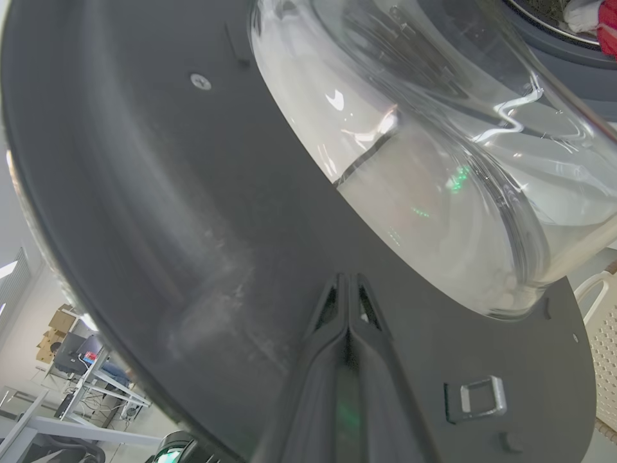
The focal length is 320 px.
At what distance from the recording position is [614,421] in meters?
0.329

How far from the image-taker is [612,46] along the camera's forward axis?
286 mm

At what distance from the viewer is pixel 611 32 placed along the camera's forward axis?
0.283 meters

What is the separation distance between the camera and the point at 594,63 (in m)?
0.307
